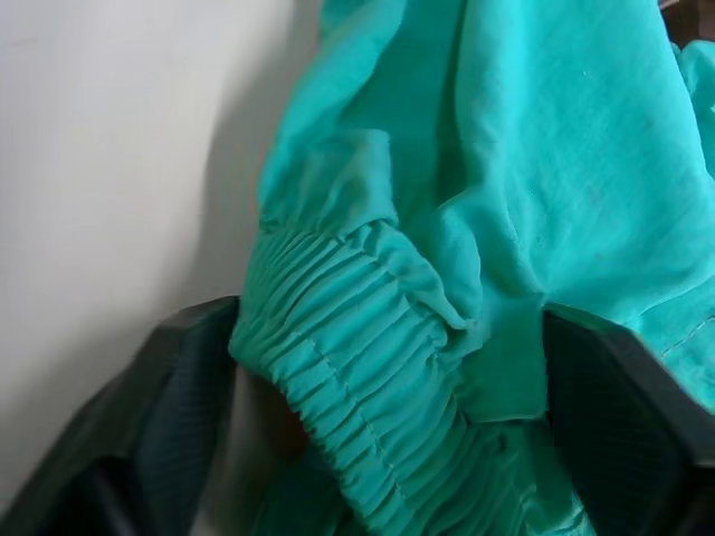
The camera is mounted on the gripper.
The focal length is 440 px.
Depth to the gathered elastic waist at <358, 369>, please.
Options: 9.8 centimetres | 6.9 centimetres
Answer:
6.9 centimetres
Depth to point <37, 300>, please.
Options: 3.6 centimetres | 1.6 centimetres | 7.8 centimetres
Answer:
7.8 centimetres
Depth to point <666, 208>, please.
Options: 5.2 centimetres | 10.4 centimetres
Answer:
10.4 centimetres
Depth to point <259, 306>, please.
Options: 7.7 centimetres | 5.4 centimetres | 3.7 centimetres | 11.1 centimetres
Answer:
7.7 centimetres
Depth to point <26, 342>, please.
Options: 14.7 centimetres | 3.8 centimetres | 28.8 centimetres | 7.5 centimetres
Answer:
7.5 centimetres
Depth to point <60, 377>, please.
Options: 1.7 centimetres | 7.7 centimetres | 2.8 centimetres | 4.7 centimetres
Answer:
7.7 centimetres
